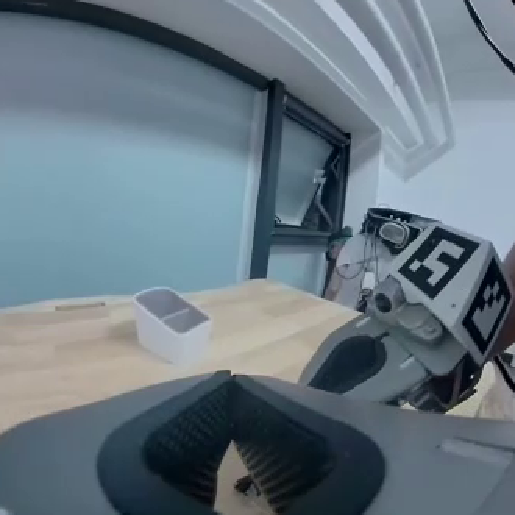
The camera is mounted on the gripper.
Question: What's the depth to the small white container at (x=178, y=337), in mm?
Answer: About 349 mm.

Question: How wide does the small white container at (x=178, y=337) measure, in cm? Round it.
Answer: About 14 cm.

